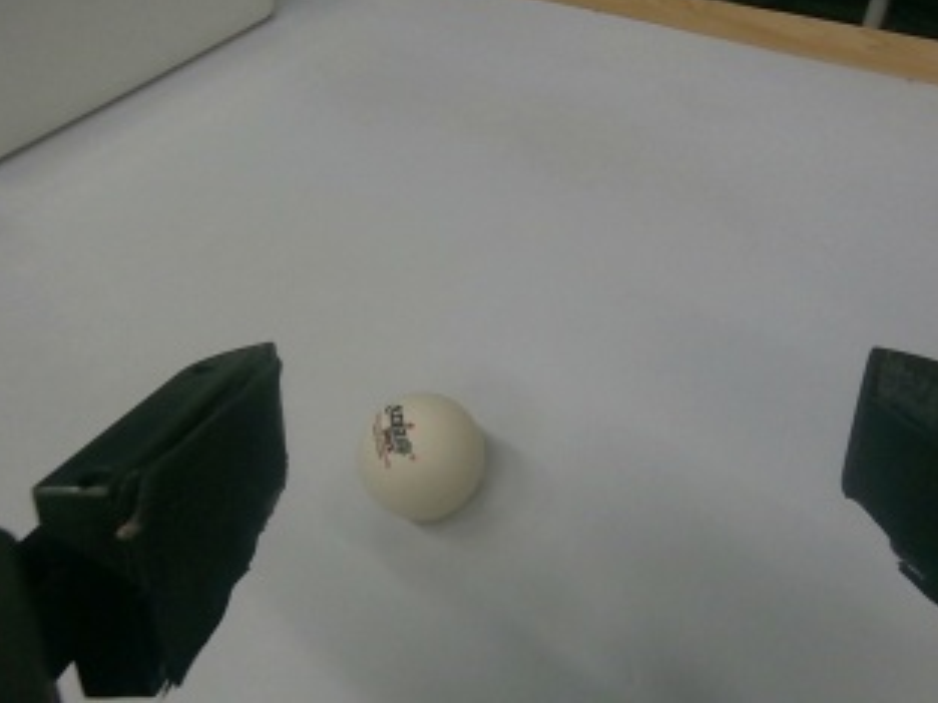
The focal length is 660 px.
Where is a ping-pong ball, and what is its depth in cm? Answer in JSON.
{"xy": [422, 458], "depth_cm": 19.1}
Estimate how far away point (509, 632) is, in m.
0.19
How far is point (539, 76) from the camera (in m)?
0.40
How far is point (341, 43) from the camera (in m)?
0.45
